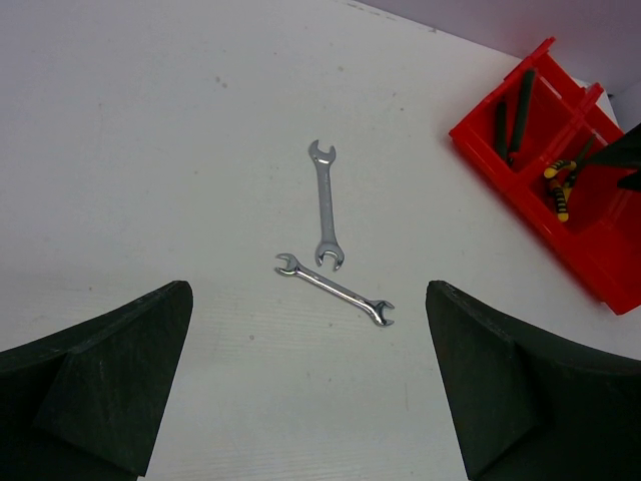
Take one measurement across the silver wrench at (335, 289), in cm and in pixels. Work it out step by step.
Actual size ~ 12.1 cm
Edge pixels: (286, 265), (383, 314)
Size in pixels = sqrt((383 - 286)**2 + (314 - 265)**2) = 109 px
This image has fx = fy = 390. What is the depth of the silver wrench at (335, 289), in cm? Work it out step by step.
Distance = focal length * actual size / size in pixels = 390 * 12.1 / 109 = 43.3 cm
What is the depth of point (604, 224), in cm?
52.2
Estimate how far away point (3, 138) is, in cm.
36.4
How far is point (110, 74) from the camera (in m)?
0.42
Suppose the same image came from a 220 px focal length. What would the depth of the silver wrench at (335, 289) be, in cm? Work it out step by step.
Distance = focal length * actual size / size in pixels = 220 * 12.1 / 109 = 24.4 cm
